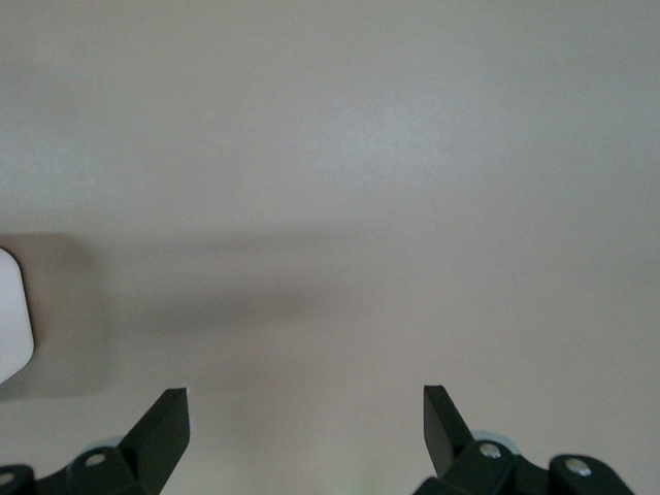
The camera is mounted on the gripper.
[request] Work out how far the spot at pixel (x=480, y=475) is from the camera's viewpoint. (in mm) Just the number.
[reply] 94
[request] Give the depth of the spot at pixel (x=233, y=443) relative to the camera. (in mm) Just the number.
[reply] 635
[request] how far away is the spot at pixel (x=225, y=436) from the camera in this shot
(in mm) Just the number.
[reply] 632
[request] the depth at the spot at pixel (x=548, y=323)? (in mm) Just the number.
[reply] 602
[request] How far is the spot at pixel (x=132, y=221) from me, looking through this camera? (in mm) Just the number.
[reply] 572
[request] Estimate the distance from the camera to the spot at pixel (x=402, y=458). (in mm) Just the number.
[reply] 641
